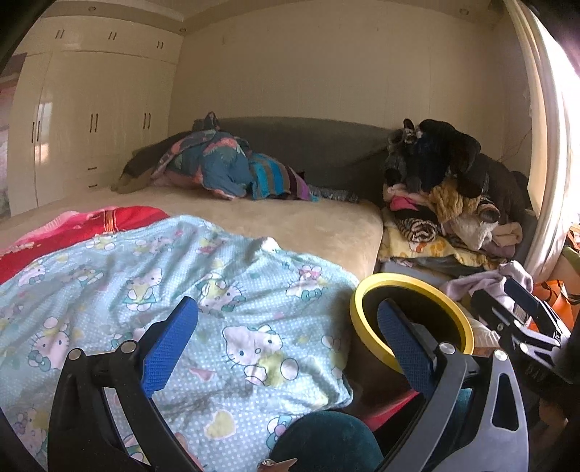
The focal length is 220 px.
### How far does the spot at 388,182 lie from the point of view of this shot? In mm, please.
It's 1054 millimetres away.

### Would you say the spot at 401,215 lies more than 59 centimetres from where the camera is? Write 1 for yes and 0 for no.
1

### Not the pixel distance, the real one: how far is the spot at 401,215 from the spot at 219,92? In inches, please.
They're about 94 inches apart.

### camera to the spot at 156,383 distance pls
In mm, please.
62 millimetres or so.

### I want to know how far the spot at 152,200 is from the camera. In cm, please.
Roughly 107 centimetres.

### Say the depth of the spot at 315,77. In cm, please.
Maybe 167 centimetres.

